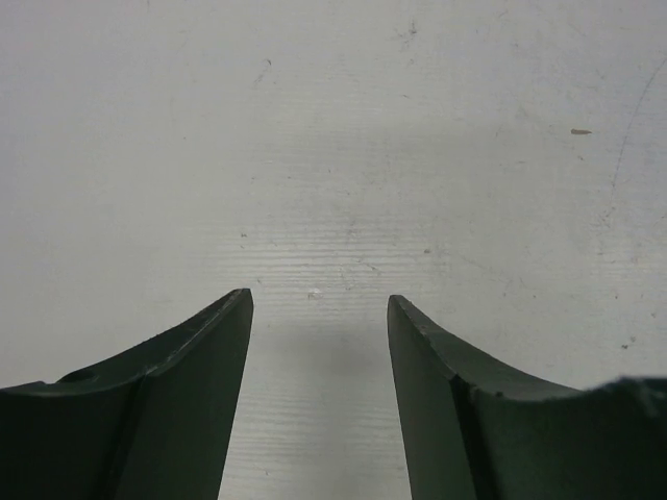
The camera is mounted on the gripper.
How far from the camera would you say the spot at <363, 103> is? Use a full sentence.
Seen from the camera, the spot at <363, 103> lies at a depth of 10.1 in.
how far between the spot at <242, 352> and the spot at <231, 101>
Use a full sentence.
A string stretched from the spot at <242, 352> to the spot at <231, 101> would measure 7.1 in.
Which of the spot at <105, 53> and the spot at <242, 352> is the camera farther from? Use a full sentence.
Comparing how far the spot at <105, 53> and the spot at <242, 352> are from the camera, the farther is the spot at <105, 53>.
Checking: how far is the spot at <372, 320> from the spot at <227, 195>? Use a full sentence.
The spot at <372, 320> and the spot at <227, 195> sit about 4.6 in from each other.
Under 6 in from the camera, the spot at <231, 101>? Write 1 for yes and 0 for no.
0
